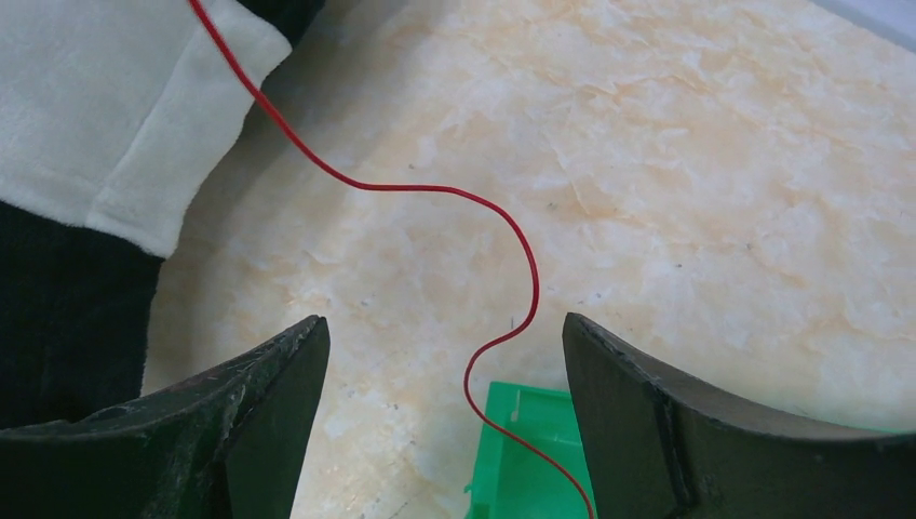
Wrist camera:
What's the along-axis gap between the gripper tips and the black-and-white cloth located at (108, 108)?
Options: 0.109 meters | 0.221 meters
0.109 meters
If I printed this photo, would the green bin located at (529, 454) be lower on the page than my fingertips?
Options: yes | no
yes
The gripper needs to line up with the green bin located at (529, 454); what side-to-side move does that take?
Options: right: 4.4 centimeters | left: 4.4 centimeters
right: 4.4 centimeters
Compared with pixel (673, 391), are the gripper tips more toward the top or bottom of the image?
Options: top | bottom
top
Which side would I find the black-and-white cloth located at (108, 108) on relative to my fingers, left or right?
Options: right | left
left
